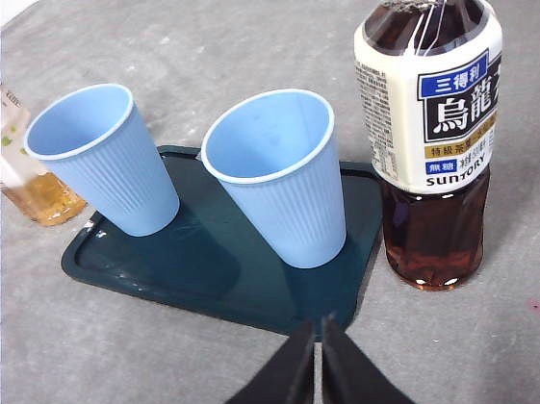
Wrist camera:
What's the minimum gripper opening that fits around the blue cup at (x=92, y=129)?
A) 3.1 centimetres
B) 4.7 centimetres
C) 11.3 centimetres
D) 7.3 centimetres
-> D)
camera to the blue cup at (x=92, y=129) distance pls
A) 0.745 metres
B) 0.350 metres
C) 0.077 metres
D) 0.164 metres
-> B)
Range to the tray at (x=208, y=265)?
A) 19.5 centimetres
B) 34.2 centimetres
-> B)
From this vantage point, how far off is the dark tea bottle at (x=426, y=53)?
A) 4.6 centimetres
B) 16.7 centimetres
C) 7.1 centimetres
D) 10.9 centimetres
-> B)
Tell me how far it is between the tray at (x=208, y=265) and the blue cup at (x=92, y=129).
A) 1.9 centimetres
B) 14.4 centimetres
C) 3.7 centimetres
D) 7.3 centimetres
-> B)
